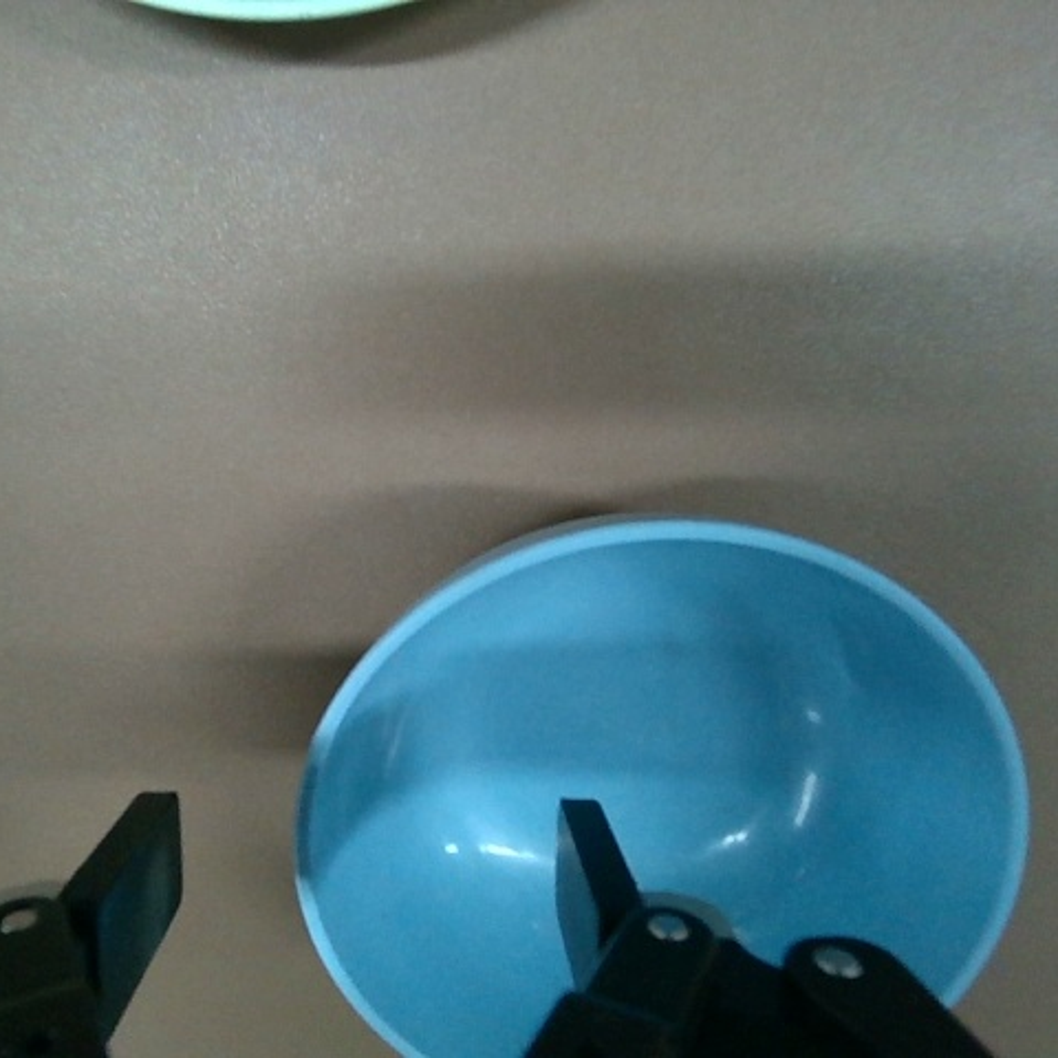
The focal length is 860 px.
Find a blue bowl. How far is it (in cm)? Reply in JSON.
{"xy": [702, 770], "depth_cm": 20.4}
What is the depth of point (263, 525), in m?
0.20
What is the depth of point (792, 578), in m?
0.17
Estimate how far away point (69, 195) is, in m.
0.18
